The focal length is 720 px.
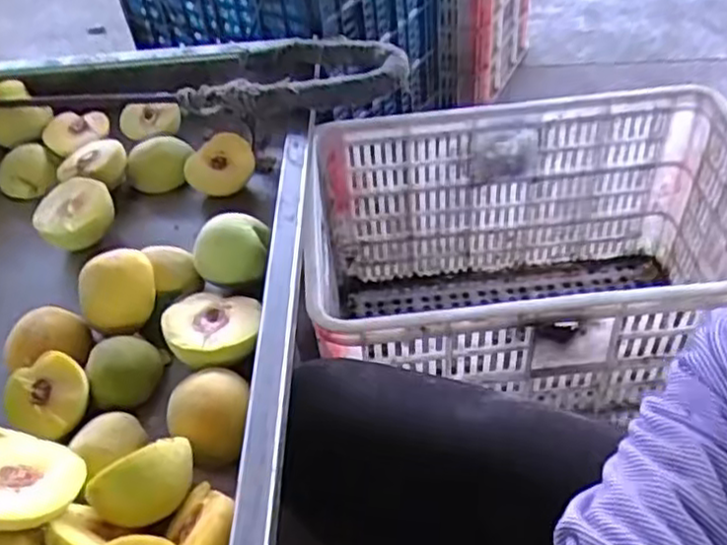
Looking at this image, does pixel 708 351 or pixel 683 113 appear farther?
pixel 683 113

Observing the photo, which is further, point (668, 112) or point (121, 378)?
point (668, 112)

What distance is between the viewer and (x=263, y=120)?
2.194 ft

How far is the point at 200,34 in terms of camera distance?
3.095ft

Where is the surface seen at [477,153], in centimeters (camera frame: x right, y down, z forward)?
(14.3, -14.8, 90.6)

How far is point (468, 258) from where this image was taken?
1.03m

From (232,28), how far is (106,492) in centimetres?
66.1

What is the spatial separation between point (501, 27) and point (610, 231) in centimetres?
38.8

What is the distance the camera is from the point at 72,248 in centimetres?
60.3

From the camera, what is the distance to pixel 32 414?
0.48 m

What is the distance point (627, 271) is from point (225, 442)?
75.0 cm

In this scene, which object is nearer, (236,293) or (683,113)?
(236,293)

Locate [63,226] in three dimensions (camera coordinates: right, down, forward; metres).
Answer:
(-0.245, -0.038, 0.593)

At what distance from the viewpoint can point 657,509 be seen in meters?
0.29

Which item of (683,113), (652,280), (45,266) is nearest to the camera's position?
(45,266)

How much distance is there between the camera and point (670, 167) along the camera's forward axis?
3.067 feet

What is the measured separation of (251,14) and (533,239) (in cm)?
47.7

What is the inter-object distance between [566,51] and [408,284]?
57.1 centimetres

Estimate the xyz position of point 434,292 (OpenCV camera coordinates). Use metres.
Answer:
(0.102, 0.029, 1.035)

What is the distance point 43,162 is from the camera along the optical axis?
2.189 feet

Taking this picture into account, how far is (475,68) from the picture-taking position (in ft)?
3.82

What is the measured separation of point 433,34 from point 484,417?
0.70 metres

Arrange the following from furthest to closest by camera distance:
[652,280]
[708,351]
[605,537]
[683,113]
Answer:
[652,280] > [683,113] > [708,351] > [605,537]
